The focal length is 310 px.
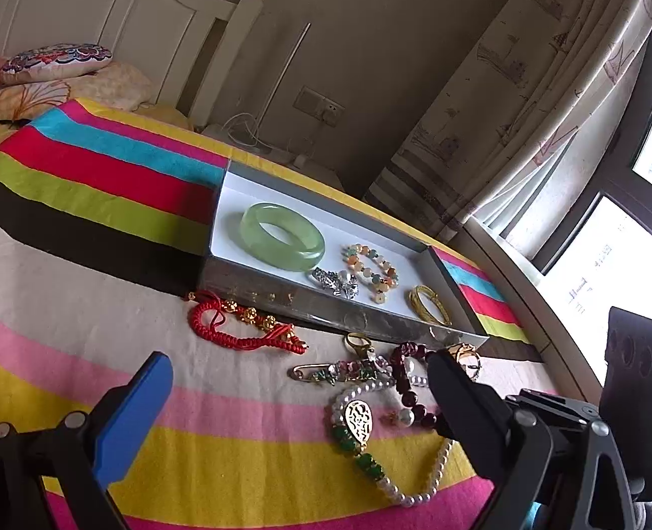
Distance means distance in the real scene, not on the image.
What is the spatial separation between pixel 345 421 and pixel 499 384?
0.244 meters

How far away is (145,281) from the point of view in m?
0.170

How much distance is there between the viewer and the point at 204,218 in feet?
0.829

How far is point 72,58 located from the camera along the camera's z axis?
0.467 m

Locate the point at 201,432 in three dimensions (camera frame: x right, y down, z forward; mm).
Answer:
(-57, 79, 122)

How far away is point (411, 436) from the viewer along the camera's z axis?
185mm

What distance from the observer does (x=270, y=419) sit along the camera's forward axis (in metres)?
0.148

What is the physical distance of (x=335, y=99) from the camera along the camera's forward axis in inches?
39.79

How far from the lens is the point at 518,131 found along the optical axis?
2.022 ft

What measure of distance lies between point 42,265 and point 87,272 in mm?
32

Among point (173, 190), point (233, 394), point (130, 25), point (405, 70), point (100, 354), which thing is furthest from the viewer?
point (405, 70)

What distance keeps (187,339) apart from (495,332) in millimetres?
425

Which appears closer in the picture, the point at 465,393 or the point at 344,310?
the point at 465,393

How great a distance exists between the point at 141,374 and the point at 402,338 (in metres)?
0.213

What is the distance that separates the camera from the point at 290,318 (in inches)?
8.50

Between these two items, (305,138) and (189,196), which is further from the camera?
(305,138)

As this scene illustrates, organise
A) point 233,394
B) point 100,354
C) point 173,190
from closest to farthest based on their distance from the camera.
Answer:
point 100,354 → point 233,394 → point 173,190

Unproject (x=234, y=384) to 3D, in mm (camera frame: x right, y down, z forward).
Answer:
(-49, 65, 153)

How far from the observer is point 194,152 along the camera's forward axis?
347 millimetres

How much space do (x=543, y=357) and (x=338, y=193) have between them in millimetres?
491

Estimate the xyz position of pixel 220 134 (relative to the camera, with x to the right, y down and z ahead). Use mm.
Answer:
(-330, -417, 888)

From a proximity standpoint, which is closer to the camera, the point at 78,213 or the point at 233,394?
the point at 233,394

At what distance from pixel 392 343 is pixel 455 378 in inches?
6.61
